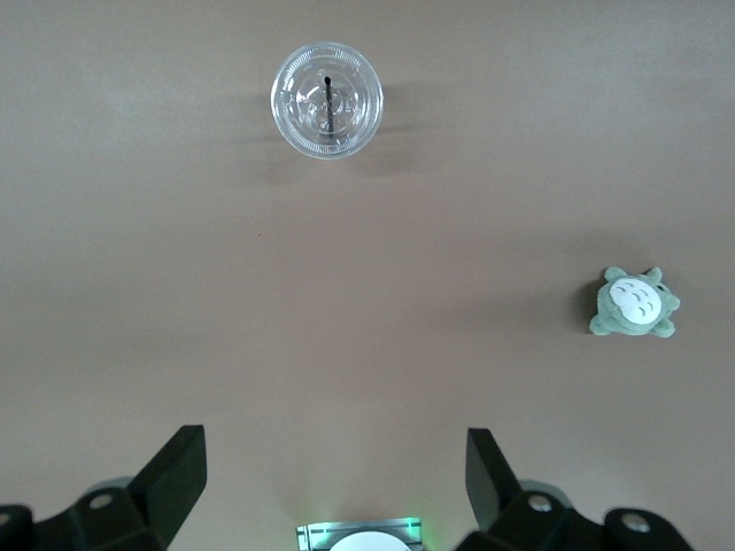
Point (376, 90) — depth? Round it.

About 0.39 meters

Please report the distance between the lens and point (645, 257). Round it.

About 0.59 meters

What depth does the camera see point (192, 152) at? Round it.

About 0.54 meters

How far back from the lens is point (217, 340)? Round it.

About 0.60 meters

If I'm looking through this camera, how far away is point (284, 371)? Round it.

About 0.62 meters

